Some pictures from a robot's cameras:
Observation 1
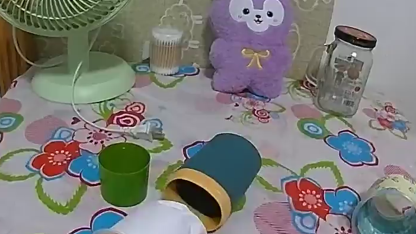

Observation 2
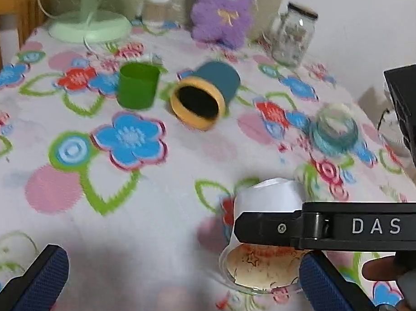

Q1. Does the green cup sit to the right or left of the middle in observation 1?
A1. Left

